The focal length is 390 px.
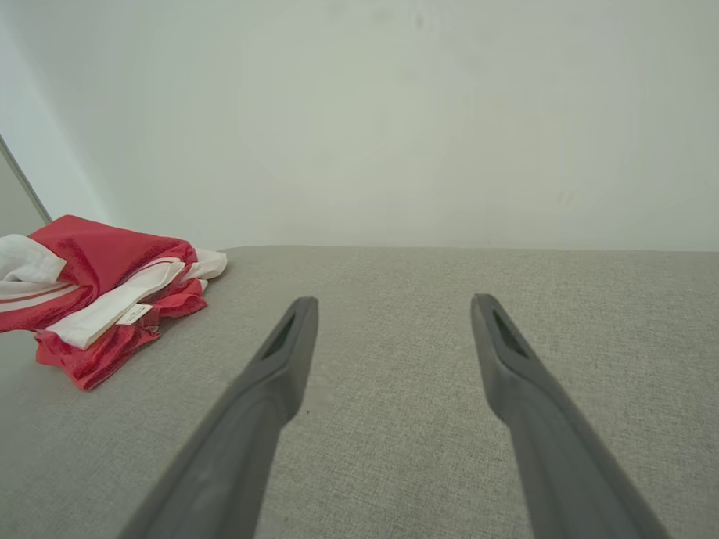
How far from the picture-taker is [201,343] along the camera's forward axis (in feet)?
1.20

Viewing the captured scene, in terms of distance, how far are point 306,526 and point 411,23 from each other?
570mm

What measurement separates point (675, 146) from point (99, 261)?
663 mm

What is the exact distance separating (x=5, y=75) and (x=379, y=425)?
121.8 cm

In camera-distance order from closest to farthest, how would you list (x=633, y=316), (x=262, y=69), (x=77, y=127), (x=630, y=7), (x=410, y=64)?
1. (x=633, y=316)
2. (x=630, y=7)
3. (x=410, y=64)
4. (x=262, y=69)
5. (x=77, y=127)

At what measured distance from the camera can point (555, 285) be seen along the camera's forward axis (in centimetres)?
29.6

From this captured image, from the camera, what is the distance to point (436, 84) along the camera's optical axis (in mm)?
536

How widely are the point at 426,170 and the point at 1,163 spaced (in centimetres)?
98.5

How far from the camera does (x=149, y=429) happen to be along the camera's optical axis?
28.3cm

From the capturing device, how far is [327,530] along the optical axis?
17.9 centimetres

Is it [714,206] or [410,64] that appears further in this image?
[410,64]

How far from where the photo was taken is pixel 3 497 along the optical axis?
27.9cm

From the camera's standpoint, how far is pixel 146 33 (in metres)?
0.76

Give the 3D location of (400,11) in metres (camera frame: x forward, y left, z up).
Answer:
(0.520, -0.055, 0.338)

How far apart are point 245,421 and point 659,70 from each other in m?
0.54

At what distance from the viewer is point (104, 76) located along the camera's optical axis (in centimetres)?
87.0

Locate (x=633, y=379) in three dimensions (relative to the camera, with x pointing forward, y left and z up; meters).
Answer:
(0.195, -0.154, -0.062)

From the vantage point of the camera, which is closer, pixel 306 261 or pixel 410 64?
pixel 306 261

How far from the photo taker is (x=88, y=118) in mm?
961

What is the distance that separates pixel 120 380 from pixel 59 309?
0.13m

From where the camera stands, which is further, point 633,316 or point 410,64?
point 410,64

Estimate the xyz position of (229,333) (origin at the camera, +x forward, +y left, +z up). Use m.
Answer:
(0.364, 0.118, -0.059)

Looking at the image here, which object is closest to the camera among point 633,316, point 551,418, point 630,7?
point 551,418
